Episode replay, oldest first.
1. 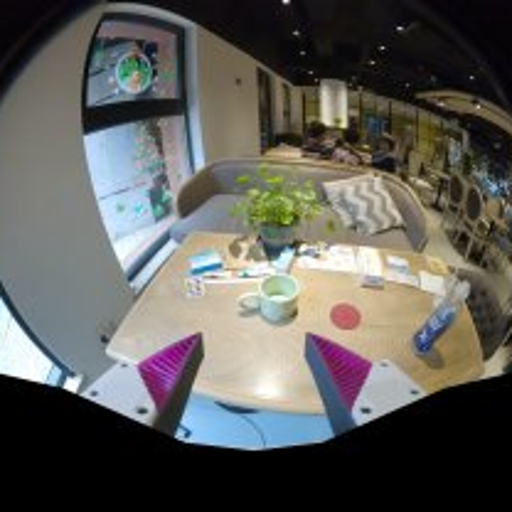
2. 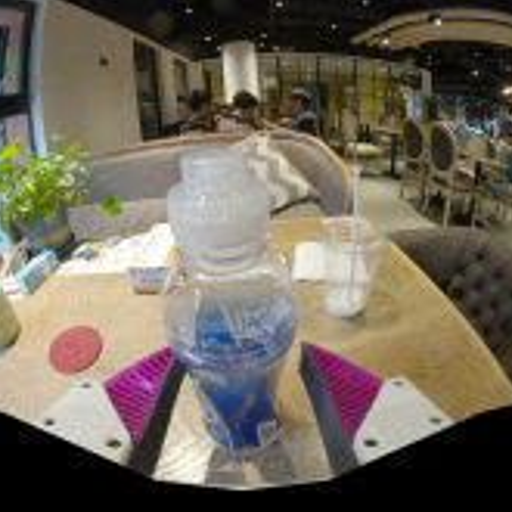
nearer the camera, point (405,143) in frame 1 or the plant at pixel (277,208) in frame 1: plant at pixel (277,208) in frame 1
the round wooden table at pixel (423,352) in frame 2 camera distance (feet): 0.9
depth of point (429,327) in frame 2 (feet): 1.0
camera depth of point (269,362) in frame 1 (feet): 1.5
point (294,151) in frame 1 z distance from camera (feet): 9.5
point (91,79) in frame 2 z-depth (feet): 5.9
